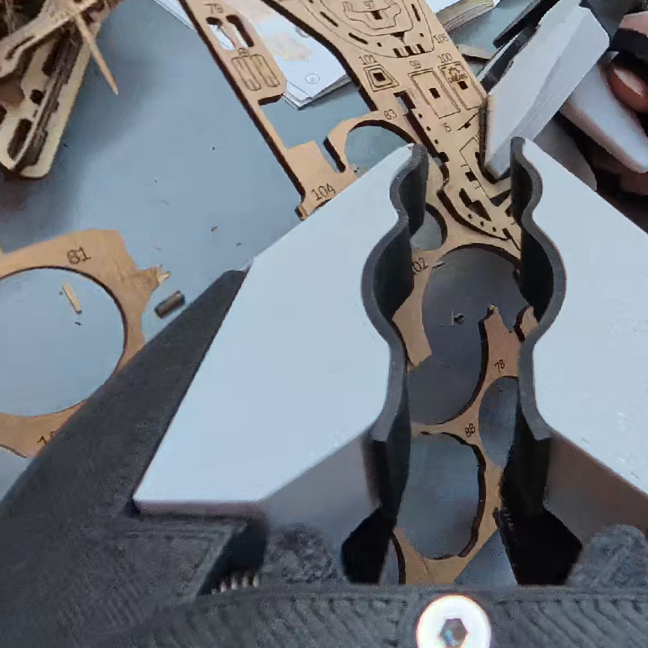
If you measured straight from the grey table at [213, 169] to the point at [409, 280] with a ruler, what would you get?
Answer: The grey table at [213, 169] and the point at [409, 280] sit about 15.9 cm from each other.
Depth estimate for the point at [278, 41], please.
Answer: The range from the camera to the point at [278, 41] is 28.6 cm.
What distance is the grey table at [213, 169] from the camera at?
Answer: The z-distance from the camera to the grey table at [213, 169] is 24.9 cm.
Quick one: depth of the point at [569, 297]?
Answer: The estimated depth of the point at [569, 297] from the camera is 8.4 cm.
